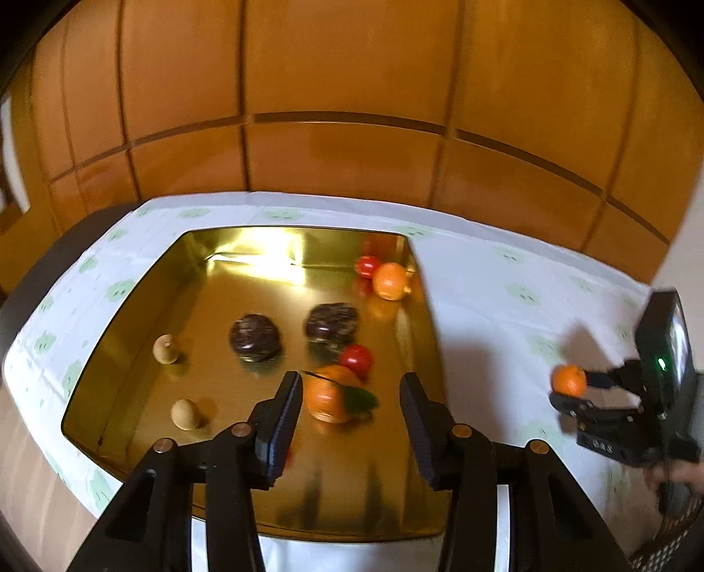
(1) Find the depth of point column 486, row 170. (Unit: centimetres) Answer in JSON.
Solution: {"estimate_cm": 40.6}
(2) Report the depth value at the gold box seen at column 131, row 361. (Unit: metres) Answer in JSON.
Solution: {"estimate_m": 0.201}
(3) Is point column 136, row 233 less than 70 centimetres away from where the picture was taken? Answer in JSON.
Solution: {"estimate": true}
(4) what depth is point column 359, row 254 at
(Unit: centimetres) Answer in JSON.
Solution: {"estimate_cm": 30.7}
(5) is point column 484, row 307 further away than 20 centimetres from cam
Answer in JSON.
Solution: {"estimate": true}
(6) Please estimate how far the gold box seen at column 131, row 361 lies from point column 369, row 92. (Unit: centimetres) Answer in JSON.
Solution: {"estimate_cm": 50.5}
